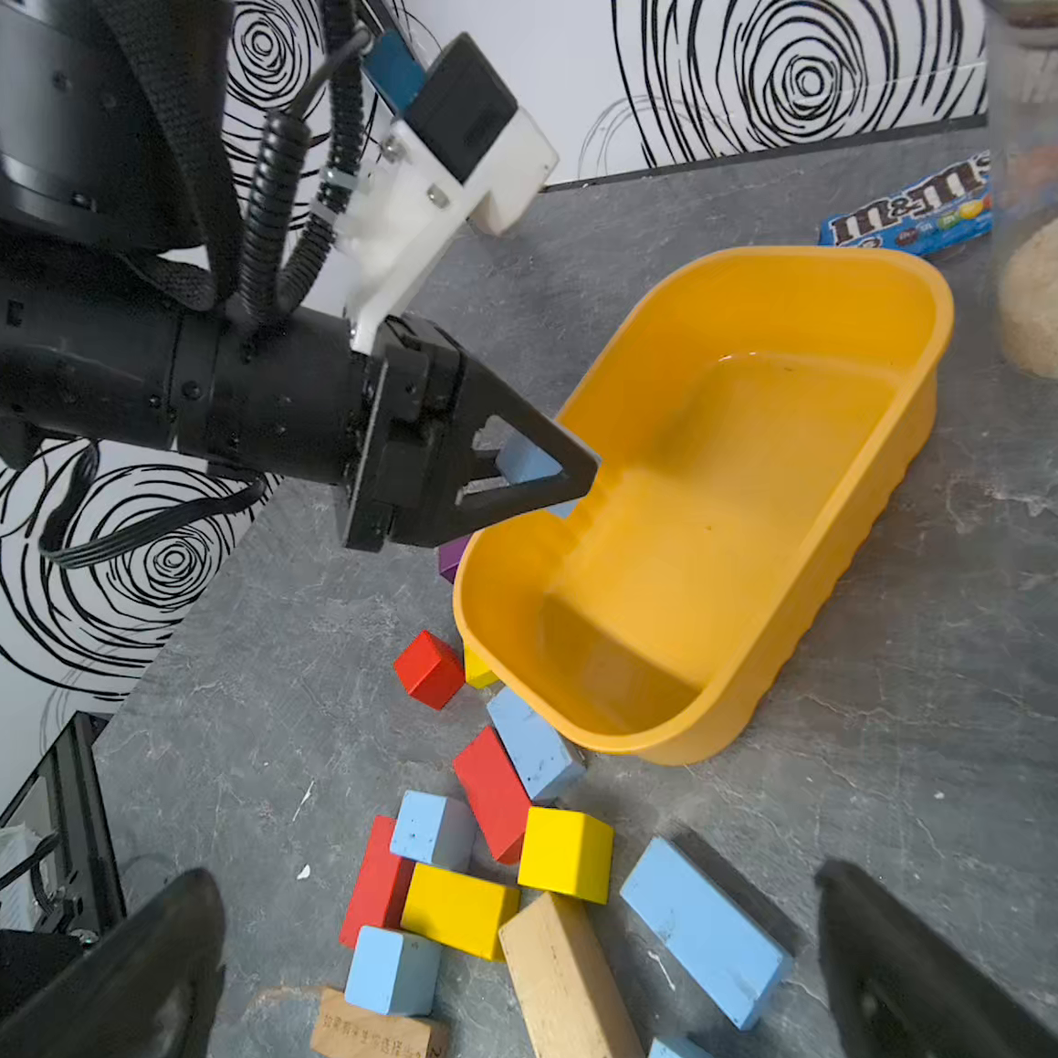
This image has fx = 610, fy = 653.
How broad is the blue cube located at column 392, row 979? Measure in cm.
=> 4.0 cm.
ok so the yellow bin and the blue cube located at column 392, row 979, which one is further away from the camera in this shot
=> The yellow bin.
